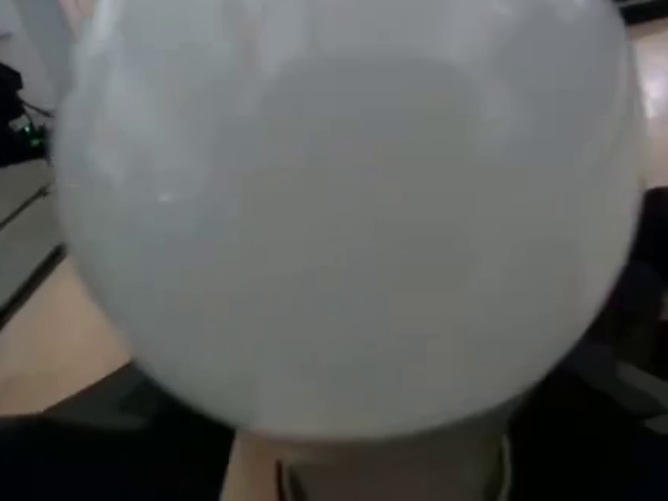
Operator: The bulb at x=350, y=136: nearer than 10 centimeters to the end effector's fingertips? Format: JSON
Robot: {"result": true}
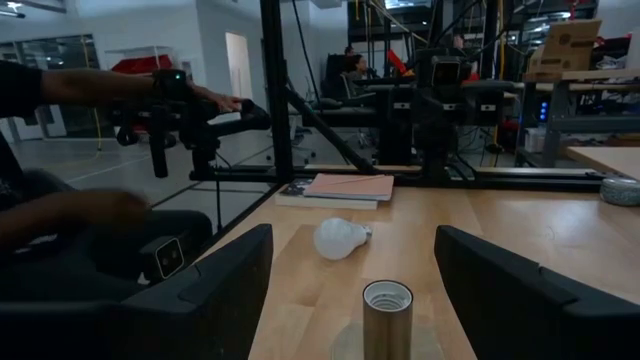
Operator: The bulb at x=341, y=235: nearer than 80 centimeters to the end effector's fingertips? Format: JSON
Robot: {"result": true}
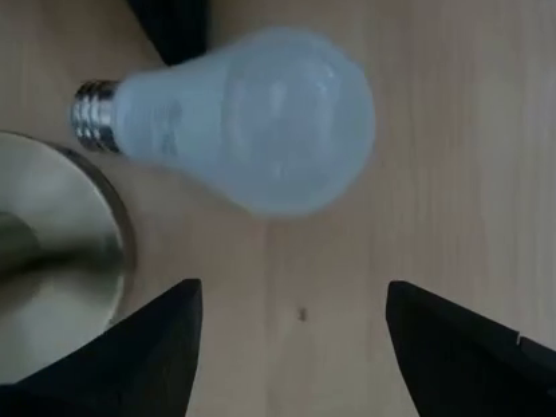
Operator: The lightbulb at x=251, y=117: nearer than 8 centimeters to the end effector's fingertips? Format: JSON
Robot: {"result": true}
